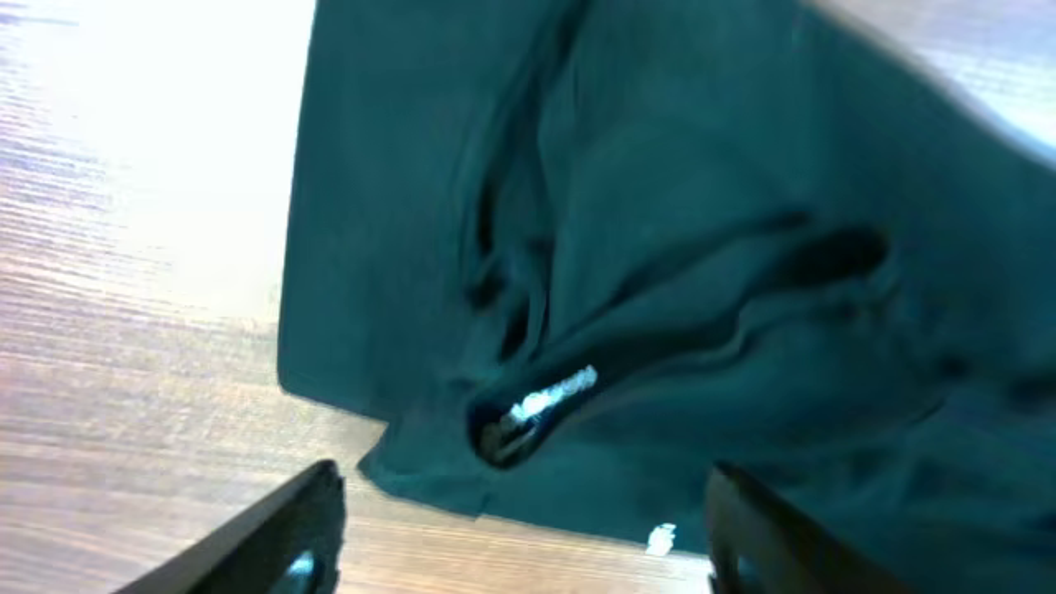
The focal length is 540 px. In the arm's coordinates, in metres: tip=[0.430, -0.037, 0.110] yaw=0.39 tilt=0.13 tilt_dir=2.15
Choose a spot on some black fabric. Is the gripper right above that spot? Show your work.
Black fabric: pixel (654, 192)
Where the gripper would land: (534, 293)
Offset right in the image ~ 0.041 m
Offset up in the image ~ 0.037 m
Image right, in the arm's axes = (cos(yaw), sin(yaw)) = (cos(0.39), sin(0.39)) = (0.925, 0.380)
Image up, in the arm's axes = (-sin(yaw), cos(yaw)) = (-0.380, 0.925)
Move = offset right * image right + offset up * image up = 0.041 * (0.925, 0.380) + 0.037 * (-0.380, 0.925) = (0.024, 0.050) m
New position = tip + move = (0.430, -0.037) + (0.024, 0.050) = (0.454, 0.013) m
Distance to move = sqrt(0.024**2 + 0.050**2) = 0.055 m
Lined up (within 0.02 m)? 0.055 >= 0.02, so no
